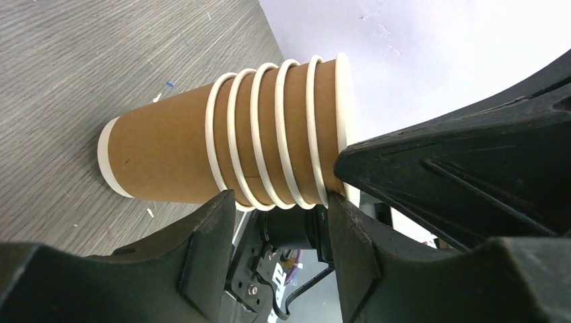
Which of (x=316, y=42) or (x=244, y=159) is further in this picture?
(x=316, y=42)

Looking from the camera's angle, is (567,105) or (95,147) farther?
(95,147)

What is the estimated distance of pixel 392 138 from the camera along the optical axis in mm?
116

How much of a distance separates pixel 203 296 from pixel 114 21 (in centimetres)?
22.5

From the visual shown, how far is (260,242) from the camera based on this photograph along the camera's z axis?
1.126 ft

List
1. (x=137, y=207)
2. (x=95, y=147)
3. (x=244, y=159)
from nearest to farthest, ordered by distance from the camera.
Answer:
(x=244, y=159) < (x=95, y=147) < (x=137, y=207)

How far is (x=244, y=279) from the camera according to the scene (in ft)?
1.01

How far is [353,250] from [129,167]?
0.487 ft

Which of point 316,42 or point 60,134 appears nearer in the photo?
point 60,134

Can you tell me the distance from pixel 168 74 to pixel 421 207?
0.24 meters

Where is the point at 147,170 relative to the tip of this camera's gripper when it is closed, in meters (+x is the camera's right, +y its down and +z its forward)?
(-0.080, -0.014, 0.024)

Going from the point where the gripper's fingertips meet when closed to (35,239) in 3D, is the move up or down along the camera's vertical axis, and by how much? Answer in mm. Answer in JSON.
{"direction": "down", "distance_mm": 25}

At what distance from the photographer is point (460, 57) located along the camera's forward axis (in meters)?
0.47

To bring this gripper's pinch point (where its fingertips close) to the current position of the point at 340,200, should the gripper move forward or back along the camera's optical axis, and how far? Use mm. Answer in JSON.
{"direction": "back", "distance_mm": 23}

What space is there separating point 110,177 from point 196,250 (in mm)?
140

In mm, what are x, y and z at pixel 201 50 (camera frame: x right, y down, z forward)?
(-88, -120, 306)

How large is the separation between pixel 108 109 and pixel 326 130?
0.17 meters

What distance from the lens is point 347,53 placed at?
1.687 ft

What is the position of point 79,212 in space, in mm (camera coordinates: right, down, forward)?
(-130, 31, 182)

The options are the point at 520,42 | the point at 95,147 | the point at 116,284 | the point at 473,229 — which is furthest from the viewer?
the point at 520,42

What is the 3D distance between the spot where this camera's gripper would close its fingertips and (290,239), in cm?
19.7

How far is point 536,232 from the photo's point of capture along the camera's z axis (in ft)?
0.33

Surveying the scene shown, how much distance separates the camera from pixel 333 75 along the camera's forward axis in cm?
13.4

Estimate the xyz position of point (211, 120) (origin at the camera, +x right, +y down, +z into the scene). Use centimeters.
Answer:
(-3.7, -2.2, 14.7)

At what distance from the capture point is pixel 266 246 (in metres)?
0.35

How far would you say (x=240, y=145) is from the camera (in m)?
0.14

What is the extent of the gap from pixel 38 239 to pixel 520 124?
0.762ft
